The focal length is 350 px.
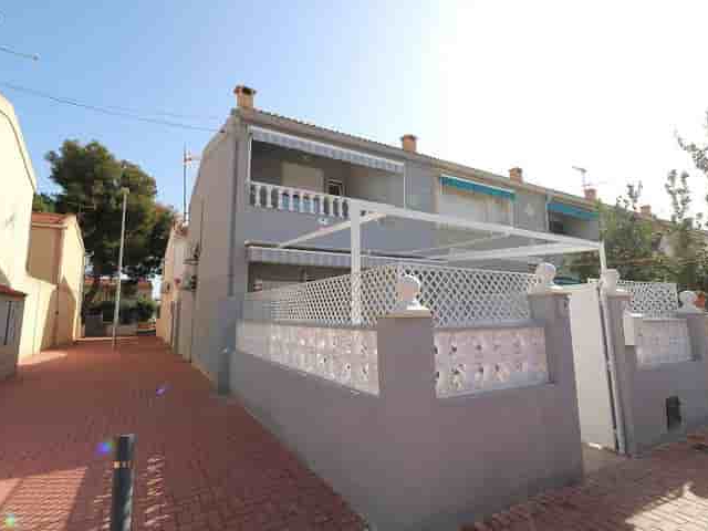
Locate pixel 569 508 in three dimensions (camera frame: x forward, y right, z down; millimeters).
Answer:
(4128, 2463, 2788)

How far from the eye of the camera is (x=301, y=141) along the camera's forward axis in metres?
11.3

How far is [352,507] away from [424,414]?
5.39 ft

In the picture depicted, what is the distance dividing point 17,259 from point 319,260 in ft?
49.6

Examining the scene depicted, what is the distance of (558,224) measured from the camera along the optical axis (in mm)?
21535

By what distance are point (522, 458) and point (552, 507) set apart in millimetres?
564

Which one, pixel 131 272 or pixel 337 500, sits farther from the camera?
pixel 131 272

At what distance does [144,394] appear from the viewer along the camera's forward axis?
31.7ft

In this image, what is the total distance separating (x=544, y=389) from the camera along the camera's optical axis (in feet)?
15.2

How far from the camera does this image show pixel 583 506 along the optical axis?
4190 millimetres

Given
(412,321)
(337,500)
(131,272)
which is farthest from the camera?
(131,272)

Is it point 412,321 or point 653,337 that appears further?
point 653,337

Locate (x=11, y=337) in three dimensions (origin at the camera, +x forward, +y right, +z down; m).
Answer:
(11.41, -11.53, 2.44)

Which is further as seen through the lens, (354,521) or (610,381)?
(610,381)

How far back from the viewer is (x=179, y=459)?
5470mm

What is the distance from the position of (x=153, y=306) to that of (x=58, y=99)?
30.9 m

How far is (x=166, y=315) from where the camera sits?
1065 inches

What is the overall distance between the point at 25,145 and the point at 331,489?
20656 mm

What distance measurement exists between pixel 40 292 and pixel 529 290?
76.7 ft

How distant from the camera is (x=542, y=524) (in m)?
3.78

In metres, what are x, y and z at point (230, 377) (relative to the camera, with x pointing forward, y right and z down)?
(9.93, -3.54, 3.21)

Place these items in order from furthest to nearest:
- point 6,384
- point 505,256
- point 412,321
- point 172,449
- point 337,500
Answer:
point 6,384 > point 505,256 > point 172,449 > point 337,500 > point 412,321

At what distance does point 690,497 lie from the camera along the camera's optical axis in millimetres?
4490
